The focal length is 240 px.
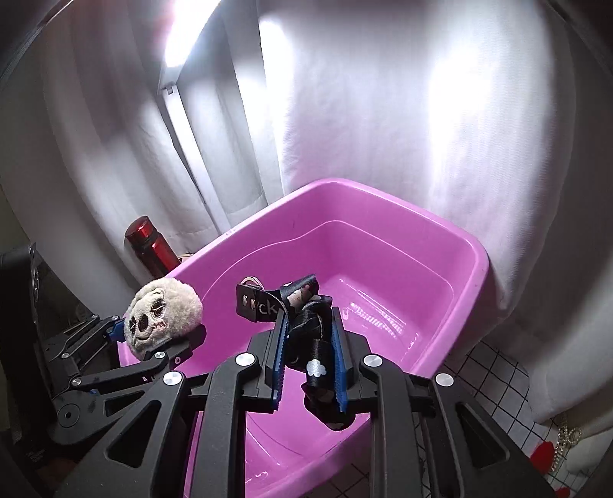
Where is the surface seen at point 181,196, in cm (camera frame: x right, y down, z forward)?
(-26.3, -13.4, 42.8)

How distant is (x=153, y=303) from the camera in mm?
140

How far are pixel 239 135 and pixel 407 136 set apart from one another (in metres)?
0.365

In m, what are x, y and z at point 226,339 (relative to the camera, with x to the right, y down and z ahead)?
(-0.123, 0.119, 0.330)

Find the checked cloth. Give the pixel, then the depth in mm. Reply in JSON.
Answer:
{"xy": [494, 372], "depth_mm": 251}

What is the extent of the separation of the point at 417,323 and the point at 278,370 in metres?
0.311

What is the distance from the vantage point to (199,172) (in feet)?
1.312

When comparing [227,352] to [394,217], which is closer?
[394,217]

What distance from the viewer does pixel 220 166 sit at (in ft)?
1.447

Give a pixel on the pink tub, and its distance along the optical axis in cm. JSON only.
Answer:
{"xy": [383, 203], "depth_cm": 27.2}

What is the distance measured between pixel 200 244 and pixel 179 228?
6.7cm

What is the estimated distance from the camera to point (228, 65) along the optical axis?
32.4cm

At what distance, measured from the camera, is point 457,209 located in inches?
8.16

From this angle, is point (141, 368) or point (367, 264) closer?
point (141, 368)

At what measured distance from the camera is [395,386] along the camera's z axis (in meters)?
0.063

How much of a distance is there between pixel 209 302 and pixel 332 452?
23.7 cm

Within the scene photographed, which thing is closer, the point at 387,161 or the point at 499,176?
the point at 499,176

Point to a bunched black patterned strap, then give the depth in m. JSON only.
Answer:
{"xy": [310, 330], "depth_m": 0.110}

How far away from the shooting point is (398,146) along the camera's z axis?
0.847 ft

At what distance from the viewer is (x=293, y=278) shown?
367mm
